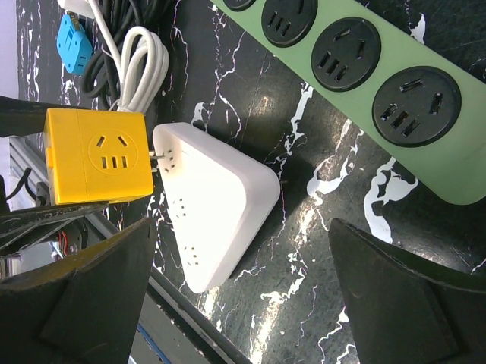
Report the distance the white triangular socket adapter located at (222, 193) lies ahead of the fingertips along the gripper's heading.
0.043 m
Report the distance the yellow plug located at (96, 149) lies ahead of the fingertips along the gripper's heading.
0.059 m
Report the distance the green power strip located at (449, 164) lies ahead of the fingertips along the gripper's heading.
0.010 m
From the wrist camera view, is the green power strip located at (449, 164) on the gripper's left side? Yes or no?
no
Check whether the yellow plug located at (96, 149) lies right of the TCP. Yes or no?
no
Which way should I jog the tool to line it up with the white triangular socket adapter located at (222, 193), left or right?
left
